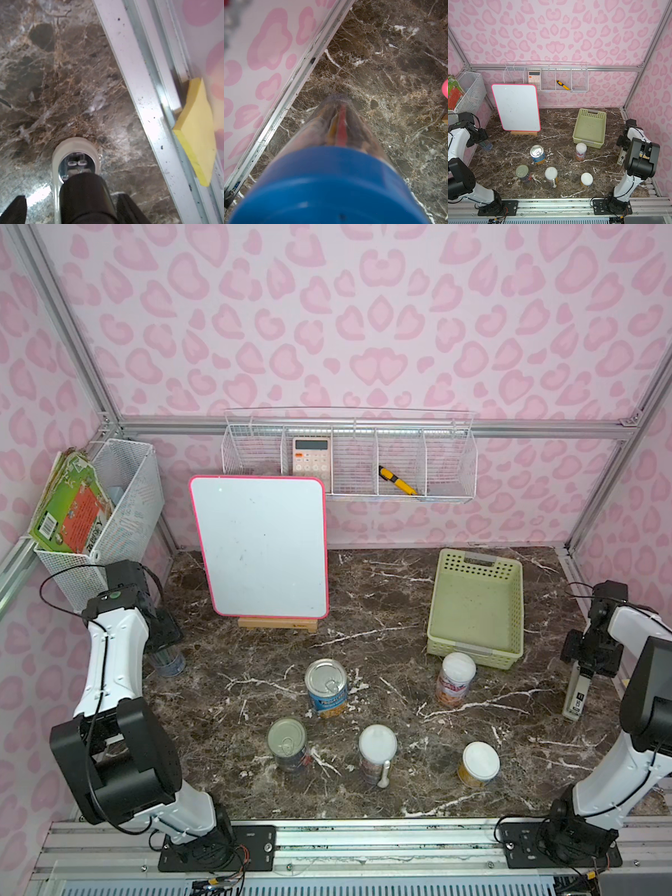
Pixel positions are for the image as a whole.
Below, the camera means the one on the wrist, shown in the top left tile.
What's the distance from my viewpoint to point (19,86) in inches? 3.5 in
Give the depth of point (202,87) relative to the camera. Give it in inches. 7.5 in
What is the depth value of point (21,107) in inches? 3.6 in
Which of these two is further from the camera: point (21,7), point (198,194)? point (198,194)
